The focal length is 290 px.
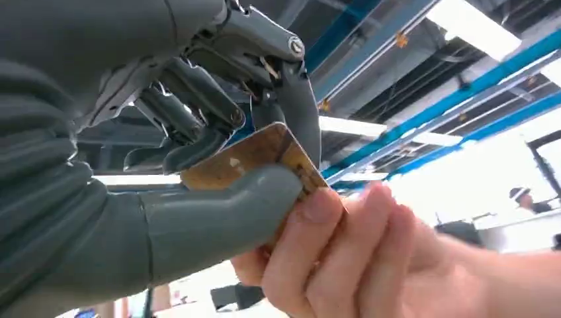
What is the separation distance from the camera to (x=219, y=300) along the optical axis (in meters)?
0.528

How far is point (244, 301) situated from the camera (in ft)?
1.559

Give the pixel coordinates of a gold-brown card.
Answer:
(251, 156)
